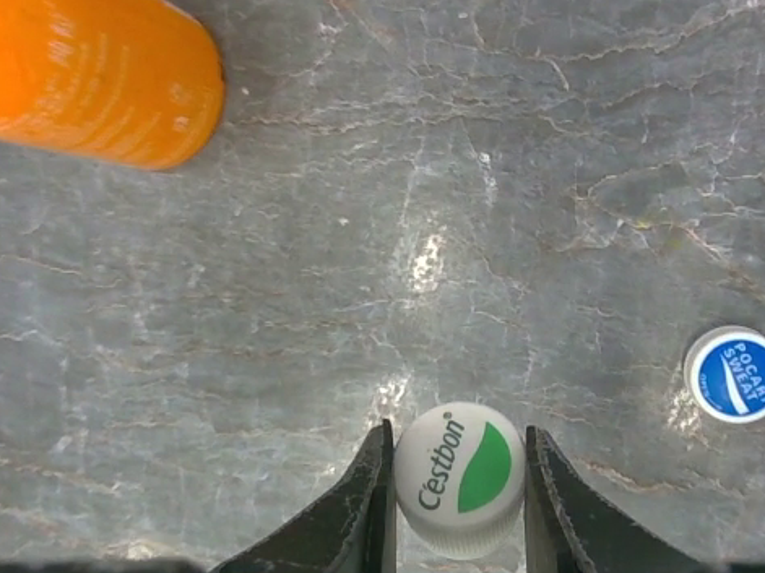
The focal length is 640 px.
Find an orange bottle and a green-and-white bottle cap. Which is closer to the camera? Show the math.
Orange bottle: pixel (82, 62), depth: about 17.9 cm
Green-and-white bottle cap: pixel (460, 478), depth: about 13.6 cm
Compare the depths: 13.6 < 17.9
Answer: green-and-white bottle cap
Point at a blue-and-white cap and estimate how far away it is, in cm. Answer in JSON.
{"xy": [736, 374], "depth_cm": 19.8}
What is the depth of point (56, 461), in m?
0.280
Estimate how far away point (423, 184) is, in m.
0.229
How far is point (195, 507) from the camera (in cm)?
26.6
